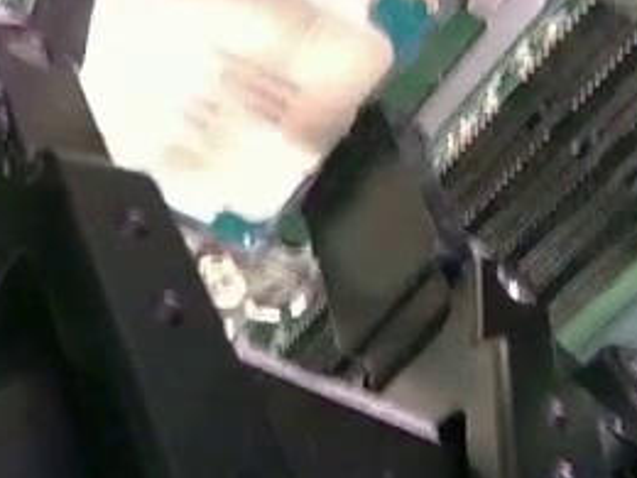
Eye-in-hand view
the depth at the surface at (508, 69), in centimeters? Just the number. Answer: 15.6
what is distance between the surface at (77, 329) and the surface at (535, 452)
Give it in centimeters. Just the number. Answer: 4.3
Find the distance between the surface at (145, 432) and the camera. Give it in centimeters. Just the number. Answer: 6.7
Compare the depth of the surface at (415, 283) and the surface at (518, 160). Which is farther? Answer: surface at (518, 160)
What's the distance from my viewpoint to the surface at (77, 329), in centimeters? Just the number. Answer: 7.6
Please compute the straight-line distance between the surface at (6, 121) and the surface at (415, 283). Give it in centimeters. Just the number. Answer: 5.4
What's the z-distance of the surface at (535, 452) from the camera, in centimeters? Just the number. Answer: 9.2
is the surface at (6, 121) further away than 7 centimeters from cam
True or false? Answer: true
